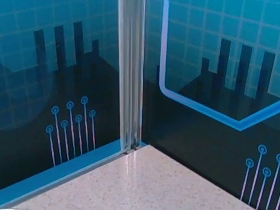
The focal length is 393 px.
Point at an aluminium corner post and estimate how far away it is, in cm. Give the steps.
Location: (132, 26)
Edge pixels: (118, 29), (144, 29)
Size in the image = 144 - 118 = 26 px
Actual size ≈ 5.5 cm
Depth = focal length × actual size / size in the image = 393 × 5.5 / 26 = 83.1 cm
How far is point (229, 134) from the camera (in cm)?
74.7
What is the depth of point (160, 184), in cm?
81.7
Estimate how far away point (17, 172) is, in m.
0.833
